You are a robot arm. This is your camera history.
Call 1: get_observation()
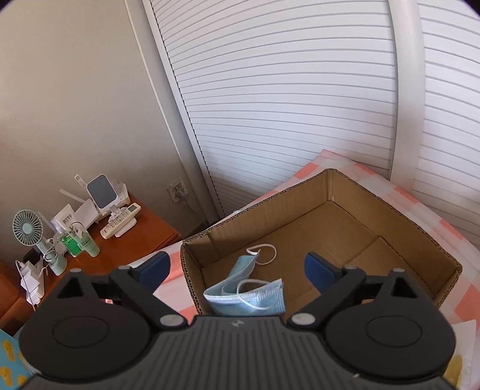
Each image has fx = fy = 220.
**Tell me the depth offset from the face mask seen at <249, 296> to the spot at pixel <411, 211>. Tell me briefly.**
The spot at pixel <411, 211> is 8.9 centimeters farther back.

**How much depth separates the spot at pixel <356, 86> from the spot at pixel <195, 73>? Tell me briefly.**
28.2 centimeters farther.

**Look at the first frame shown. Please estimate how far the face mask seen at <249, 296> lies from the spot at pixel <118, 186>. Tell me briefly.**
Best guess: 66.0 centimeters.

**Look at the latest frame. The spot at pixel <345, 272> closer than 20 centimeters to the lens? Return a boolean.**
true

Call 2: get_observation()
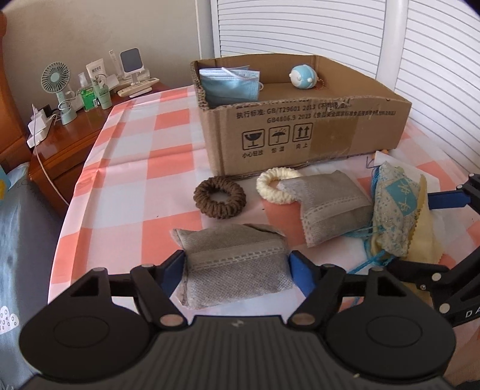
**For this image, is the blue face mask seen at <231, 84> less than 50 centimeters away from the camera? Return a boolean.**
true

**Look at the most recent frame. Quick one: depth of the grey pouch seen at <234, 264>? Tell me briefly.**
The camera is 13.5 centimeters from the grey pouch seen at <234, 264>.

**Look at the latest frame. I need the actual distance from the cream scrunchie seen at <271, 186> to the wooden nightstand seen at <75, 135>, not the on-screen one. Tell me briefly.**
About 54.0 centimeters.

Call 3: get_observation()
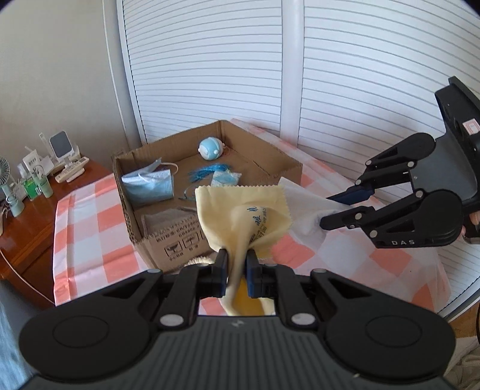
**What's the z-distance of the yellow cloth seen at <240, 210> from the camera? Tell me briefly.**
Approximately 17.3 centimeters.

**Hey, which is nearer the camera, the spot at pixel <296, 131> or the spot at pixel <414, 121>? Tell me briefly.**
The spot at pixel <414, 121> is in front.

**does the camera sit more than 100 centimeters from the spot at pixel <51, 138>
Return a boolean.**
false

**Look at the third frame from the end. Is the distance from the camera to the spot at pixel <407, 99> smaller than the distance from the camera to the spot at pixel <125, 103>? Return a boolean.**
true

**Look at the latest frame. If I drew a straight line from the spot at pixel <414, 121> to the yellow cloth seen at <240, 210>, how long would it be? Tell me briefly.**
I'd say 44.3 centimeters.

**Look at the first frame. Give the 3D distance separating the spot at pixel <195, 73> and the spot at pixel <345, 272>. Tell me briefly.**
I'd say 72.4 centimeters.

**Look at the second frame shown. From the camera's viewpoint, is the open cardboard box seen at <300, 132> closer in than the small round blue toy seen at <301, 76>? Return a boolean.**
true

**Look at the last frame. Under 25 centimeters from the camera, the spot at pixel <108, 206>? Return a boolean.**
false

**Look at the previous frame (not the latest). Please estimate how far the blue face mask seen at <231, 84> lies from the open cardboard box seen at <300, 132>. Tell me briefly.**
It's about 13.6 centimeters.

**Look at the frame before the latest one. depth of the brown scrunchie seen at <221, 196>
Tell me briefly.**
Estimated at 20.4 centimeters.

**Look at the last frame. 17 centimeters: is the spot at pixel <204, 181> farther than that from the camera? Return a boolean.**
true

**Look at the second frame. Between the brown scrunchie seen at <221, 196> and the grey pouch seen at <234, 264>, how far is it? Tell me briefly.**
8.2 centimeters

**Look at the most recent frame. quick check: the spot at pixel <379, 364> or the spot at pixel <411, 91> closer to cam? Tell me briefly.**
It's the spot at pixel <379, 364>.

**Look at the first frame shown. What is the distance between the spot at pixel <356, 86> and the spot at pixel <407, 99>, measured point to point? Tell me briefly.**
Approximately 11.5 centimeters.

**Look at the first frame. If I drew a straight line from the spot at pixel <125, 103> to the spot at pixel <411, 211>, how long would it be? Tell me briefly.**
88.1 centimeters

